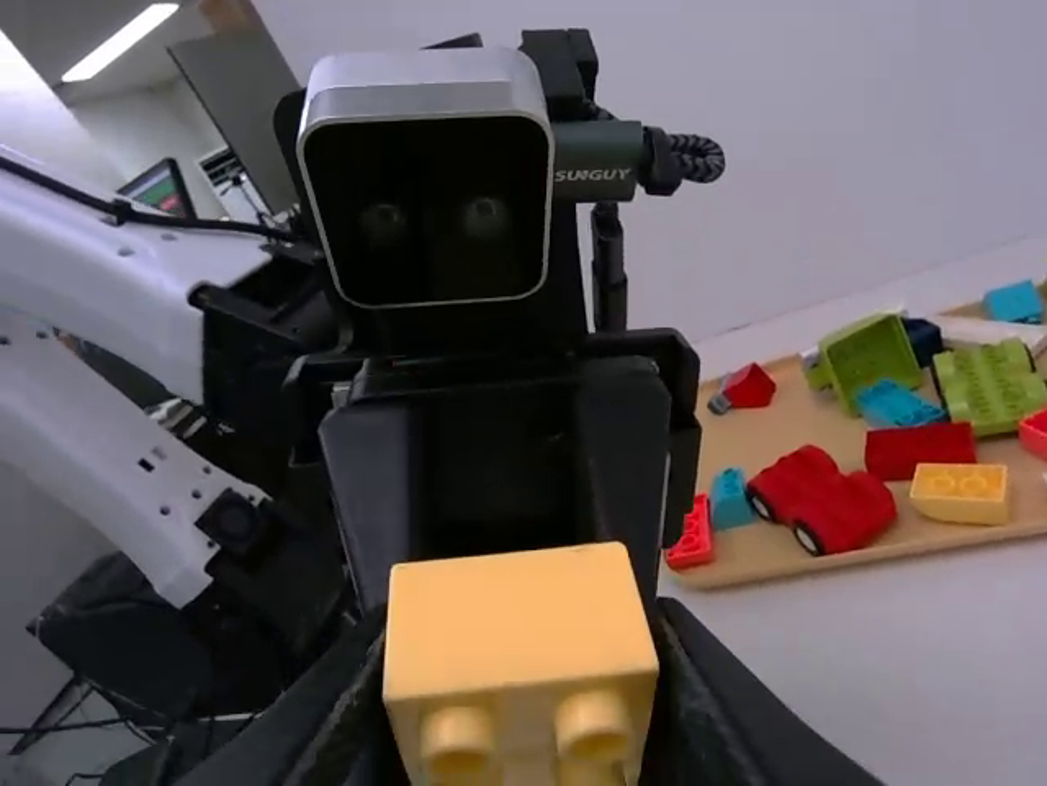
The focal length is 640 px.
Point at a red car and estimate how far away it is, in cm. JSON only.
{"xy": [838, 508], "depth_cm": 41.4}
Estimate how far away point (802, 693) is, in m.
0.353
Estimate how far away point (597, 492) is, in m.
0.121
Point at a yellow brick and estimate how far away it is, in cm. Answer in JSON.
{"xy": [959, 493], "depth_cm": 38.5}
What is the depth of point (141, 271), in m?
0.245
